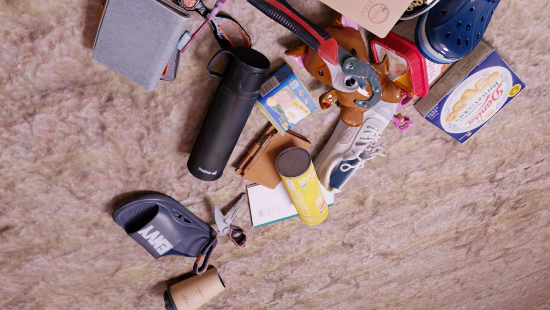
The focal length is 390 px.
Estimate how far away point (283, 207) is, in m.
0.907
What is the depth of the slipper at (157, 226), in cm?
82.2
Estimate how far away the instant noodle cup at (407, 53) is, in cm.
67.9
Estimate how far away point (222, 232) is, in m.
0.874
